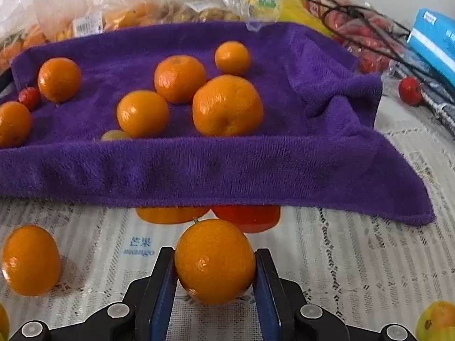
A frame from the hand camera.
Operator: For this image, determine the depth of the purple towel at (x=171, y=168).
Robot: 14.5 cm
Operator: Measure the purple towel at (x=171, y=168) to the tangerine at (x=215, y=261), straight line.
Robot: 6.1 cm
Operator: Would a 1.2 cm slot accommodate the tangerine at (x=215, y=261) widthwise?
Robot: No
